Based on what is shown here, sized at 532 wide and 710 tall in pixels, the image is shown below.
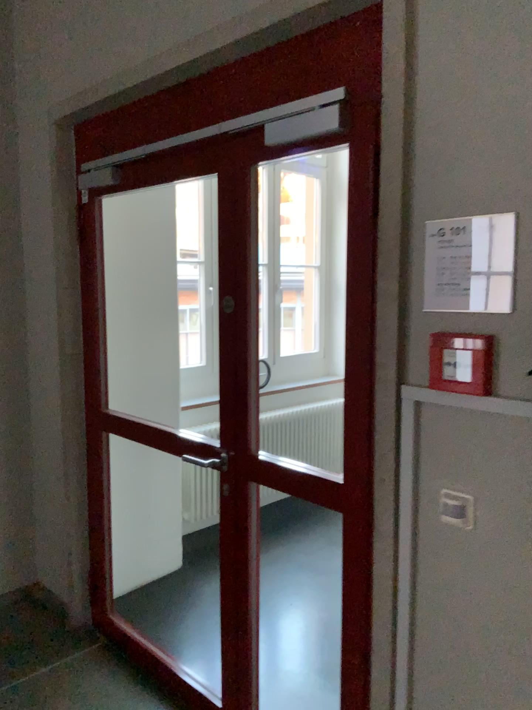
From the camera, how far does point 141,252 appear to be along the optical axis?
314 cm

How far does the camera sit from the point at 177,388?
11.7 feet

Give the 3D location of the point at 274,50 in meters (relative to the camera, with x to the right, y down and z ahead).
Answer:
(0.03, -0.90, 1.78)

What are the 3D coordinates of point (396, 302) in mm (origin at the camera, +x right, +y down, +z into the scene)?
(322, -110, 1438)

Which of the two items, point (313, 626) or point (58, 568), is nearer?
point (313, 626)

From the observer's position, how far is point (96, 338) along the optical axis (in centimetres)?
271

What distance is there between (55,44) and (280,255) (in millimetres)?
2393

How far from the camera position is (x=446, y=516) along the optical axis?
1.42 m

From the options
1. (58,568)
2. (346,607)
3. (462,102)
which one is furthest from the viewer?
(58,568)

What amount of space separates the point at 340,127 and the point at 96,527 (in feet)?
6.95

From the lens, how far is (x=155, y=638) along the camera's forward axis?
109 inches

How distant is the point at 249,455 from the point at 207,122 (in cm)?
115

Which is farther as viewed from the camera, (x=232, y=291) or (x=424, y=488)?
(x=232, y=291)

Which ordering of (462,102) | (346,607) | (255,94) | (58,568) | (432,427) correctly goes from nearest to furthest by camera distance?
(462,102) < (432,427) < (346,607) < (255,94) < (58,568)

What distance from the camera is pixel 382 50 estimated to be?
146cm

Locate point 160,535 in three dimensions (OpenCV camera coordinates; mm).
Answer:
(-599, 1081, 3377)

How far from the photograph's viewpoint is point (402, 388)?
1.44 metres

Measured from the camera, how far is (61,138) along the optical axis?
8.67 feet

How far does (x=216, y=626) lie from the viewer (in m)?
2.78

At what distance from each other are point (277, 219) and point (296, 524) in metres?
2.35

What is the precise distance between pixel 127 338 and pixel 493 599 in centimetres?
227

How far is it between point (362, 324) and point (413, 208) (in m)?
0.35

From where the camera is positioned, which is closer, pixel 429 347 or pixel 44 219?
pixel 429 347
